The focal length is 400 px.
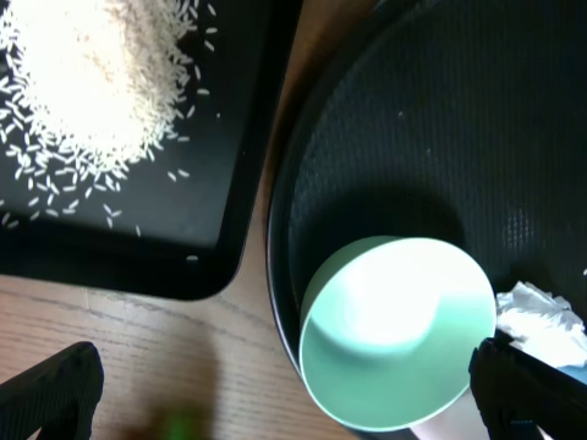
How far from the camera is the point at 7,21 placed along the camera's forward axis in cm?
19.0

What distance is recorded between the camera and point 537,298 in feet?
0.884

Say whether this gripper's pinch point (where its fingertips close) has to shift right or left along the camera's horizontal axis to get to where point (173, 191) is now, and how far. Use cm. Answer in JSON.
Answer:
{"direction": "left", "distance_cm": 6.7}

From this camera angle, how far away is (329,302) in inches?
10.24

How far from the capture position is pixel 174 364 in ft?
0.845

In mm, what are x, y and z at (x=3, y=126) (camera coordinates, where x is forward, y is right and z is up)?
(201, -150, 48)

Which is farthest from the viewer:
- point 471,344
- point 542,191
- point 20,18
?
point 542,191

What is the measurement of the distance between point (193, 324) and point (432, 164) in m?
0.184

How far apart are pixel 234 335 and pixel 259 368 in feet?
0.105

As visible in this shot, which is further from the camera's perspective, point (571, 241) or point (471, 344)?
point (571, 241)

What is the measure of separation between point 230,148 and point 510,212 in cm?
19.6

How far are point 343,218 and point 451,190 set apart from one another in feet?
0.250

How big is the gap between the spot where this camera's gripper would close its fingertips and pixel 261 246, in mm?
155

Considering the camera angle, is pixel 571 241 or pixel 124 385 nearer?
pixel 124 385

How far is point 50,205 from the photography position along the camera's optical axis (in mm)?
215

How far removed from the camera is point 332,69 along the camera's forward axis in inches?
8.98

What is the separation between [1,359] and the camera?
0.233 meters

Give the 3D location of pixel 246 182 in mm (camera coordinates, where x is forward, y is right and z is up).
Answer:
(221, -26, 21)

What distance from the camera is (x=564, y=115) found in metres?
0.265

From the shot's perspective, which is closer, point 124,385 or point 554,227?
point 124,385

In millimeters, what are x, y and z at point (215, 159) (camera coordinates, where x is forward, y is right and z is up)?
(228, -45, 35)

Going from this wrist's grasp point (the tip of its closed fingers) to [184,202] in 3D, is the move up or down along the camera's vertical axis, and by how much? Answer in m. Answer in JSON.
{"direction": "up", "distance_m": 0.044}

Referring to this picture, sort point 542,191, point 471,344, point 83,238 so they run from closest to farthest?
point 83,238 < point 471,344 < point 542,191

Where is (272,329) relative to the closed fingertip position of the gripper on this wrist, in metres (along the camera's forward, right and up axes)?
(0.170, -0.012, -0.039)

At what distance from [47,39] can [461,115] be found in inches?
9.36

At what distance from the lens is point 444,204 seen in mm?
265

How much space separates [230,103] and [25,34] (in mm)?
105
